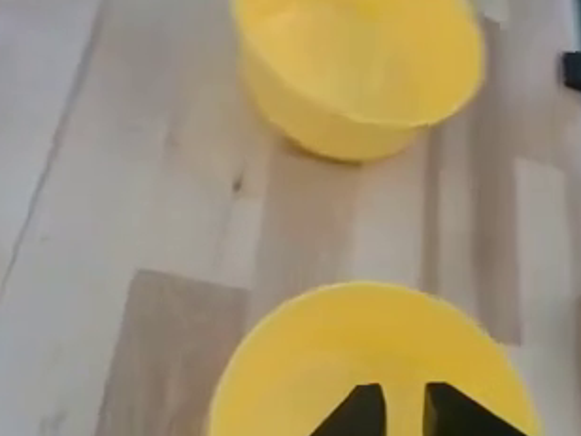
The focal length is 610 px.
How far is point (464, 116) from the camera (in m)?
0.33
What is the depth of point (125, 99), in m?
0.27
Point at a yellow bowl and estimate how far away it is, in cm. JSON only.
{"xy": [359, 29], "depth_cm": 32.1}
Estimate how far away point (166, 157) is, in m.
0.27
